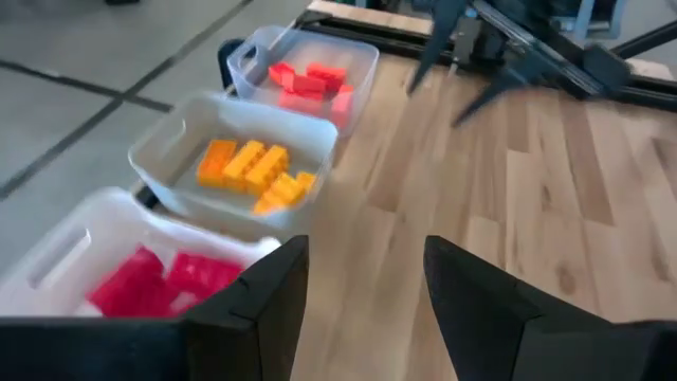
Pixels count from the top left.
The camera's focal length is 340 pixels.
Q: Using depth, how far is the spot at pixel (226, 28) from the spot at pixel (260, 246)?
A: 2637mm.
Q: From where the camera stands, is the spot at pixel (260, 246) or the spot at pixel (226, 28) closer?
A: The spot at pixel (260, 246).
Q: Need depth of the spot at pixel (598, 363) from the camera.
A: 46mm.
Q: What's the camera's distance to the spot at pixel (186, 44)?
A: 2298mm.
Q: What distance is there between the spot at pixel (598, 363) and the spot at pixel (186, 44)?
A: 2701mm.
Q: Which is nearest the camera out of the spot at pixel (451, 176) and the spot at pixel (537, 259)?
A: The spot at pixel (537, 259).
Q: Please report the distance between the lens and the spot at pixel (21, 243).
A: 1288mm.
